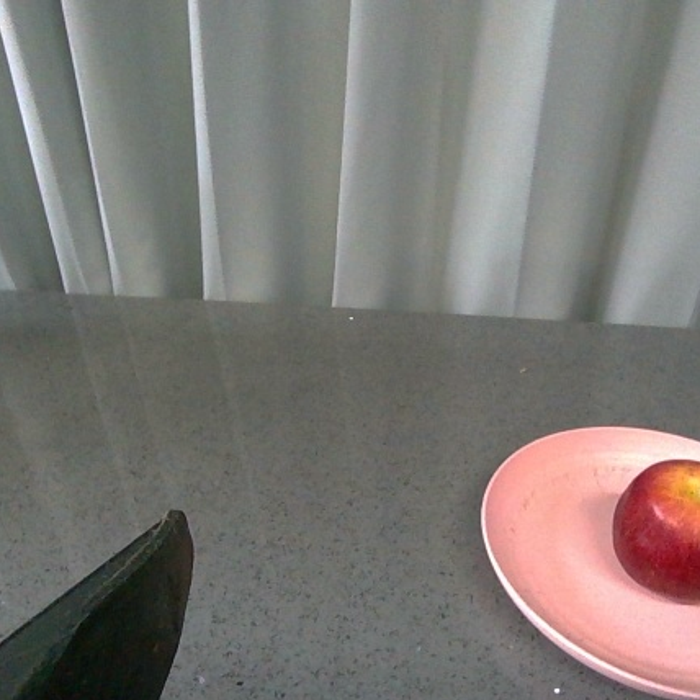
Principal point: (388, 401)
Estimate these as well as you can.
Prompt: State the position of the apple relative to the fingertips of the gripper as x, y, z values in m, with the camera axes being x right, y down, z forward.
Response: [0.148, 0.041, 0.259]

